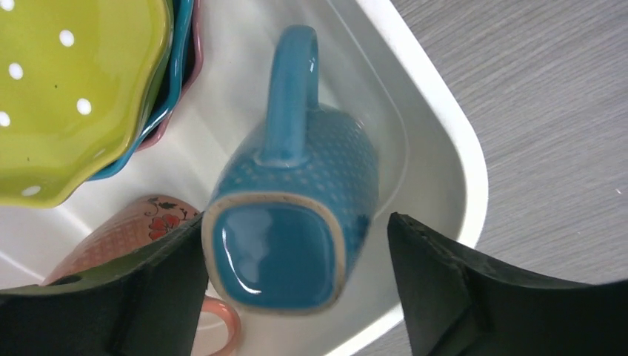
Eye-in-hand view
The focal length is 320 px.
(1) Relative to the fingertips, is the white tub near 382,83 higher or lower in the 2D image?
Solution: Higher.
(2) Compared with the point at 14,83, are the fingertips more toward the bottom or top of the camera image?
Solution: Bottom.
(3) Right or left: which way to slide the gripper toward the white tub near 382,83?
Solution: Right.
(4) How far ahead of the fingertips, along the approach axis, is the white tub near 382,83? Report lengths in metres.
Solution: 0.078 metres.
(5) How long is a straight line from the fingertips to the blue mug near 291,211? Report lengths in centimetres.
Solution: 4.7 centimetres.
